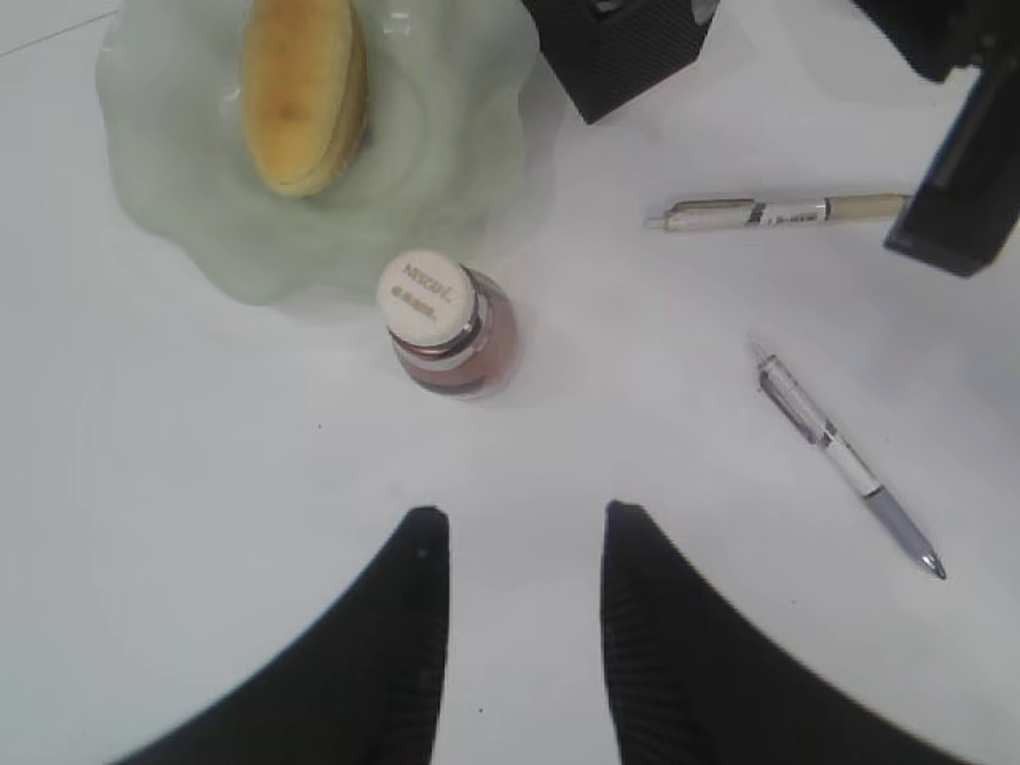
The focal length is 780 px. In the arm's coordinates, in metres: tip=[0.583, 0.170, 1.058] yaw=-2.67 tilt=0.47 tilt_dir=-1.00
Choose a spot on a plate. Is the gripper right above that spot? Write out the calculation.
Plate: at (190, 206)
Going straight down, the gripper lands at: (544, 472)
Offset right in the picture ~ -0.181 m
Offset up in the picture ~ 0.134 m
Picture right, in the arm's axes = (cos(yaw), sin(yaw)) = (cos(-2.67), sin(-2.67)) = (-0.891, -0.454)
Picture up, in the arm's axes = (-sin(yaw), cos(yaw)) = (0.454, -0.891)
Move = offset right * picture right + offset up * picture up = -0.181 * (-0.891, -0.454) + 0.134 * (0.454, -0.891) = (0.222, -0.037) m
Goal = tip + move = (0.583, 0.170) + (0.222, -0.037) = (0.805, 0.133) m
Distance to move = sqrt(0.222**2 + (-0.037)**2) = 0.225 m
Lined up (within 0.02 m)? 0.225 >= 0.02, so no
